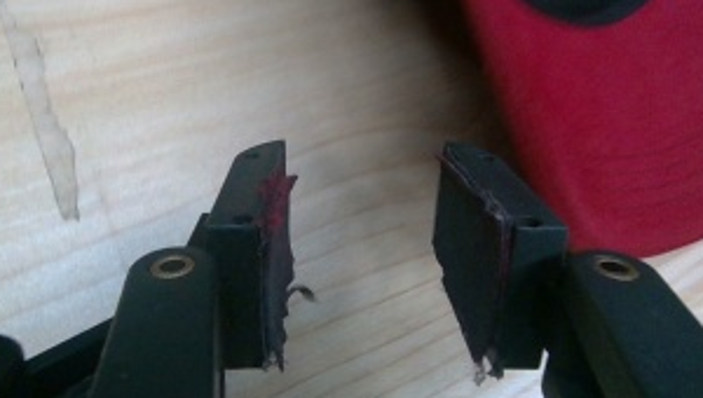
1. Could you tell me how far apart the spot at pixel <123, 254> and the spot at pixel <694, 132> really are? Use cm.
I get 19cm.
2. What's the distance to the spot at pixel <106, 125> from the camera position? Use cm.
15cm or so.
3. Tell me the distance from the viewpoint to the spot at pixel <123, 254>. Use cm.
It's roughly 13cm from the lens.
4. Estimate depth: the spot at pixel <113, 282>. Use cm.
It's roughly 13cm from the lens.
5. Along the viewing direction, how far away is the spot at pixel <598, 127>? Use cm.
Its depth is about 17cm.
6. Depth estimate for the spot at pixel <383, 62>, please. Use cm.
I'd estimate 18cm.
